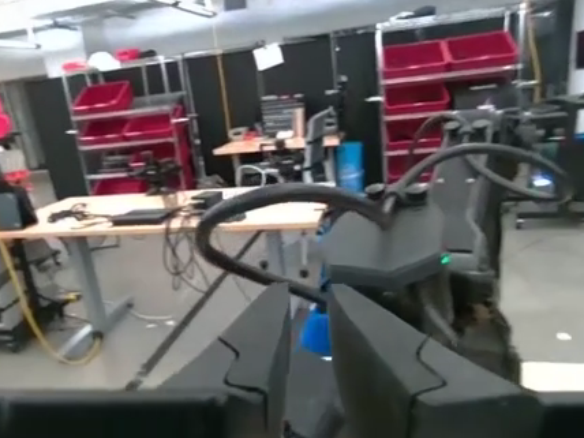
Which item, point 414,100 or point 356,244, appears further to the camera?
point 414,100

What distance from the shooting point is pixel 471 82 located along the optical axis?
3983 millimetres

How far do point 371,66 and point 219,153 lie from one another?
5.540ft

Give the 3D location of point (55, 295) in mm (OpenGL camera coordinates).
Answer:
(-1609, -518, -2892)

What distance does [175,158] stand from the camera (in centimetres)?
463.6

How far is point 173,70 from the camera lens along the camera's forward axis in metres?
4.77

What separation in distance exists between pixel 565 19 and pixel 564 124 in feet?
6.29

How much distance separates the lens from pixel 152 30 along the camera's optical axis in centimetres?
501.3

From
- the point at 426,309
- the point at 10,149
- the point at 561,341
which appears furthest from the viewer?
the point at 10,149

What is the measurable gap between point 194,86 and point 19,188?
9.520 ft

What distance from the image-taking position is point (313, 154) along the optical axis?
3039mm

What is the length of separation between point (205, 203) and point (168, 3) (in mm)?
3571

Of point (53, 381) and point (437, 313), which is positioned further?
point (53, 381)

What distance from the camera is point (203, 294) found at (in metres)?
3.03

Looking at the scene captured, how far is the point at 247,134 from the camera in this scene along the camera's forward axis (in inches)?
189.35

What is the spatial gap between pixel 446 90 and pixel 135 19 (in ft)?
11.51

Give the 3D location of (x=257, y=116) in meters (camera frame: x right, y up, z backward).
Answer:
(-0.387, 1.113, -4.830)

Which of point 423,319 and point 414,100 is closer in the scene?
point 423,319

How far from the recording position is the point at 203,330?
2573 millimetres

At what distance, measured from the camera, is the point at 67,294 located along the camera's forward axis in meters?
3.03

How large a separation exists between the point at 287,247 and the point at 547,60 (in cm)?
315.5

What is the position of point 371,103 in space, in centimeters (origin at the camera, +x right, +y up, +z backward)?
(75.4, 110.6, -429.0)

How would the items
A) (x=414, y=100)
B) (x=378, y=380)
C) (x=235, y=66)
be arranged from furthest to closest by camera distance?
(x=235, y=66), (x=414, y=100), (x=378, y=380)
